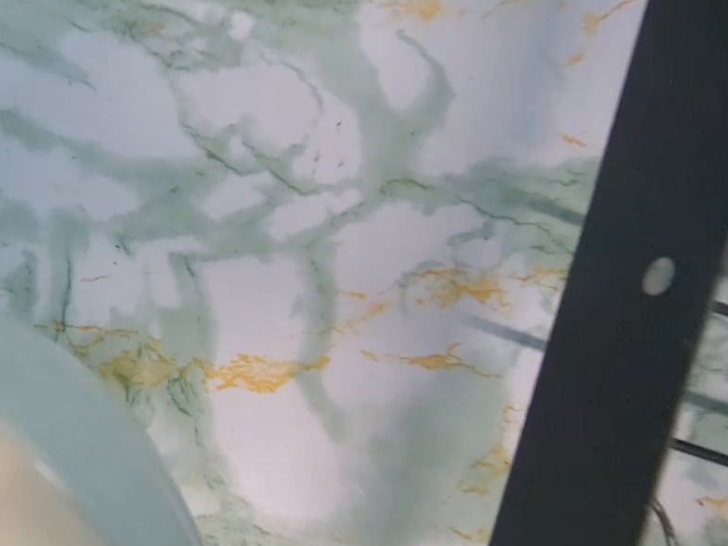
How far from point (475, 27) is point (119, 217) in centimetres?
12.1

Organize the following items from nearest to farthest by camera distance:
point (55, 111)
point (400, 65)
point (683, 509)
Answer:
1. point (55, 111)
2. point (400, 65)
3. point (683, 509)

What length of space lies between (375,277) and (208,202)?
5.5 centimetres

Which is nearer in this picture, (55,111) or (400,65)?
(55,111)

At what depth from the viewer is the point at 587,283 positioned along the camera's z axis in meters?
0.18

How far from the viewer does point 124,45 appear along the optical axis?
0.584 feet

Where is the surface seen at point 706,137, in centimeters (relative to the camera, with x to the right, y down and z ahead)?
(7.0, -2.7, 16.0)

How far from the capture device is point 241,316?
18.8 centimetres

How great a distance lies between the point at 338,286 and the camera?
0.20 metres

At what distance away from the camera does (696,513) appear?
0.733 ft

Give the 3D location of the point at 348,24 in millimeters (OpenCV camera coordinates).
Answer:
(-7, -70, 197)

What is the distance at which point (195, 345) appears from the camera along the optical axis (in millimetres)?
184

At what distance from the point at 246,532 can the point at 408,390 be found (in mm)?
64

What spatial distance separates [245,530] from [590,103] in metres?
0.16

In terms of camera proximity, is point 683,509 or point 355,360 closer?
point 355,360

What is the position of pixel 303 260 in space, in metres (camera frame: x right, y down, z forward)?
(-0.020, -0.004, 0.193)

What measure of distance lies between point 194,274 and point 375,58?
8.2cm

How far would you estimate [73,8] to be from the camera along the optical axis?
0.17 metres

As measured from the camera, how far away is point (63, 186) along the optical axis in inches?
6.80

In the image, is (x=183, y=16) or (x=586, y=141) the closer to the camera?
(x=183, y=16)

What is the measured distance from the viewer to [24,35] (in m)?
0.17

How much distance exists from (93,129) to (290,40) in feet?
0.21

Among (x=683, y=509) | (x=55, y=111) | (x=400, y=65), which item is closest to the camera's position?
(x=55, y=111)
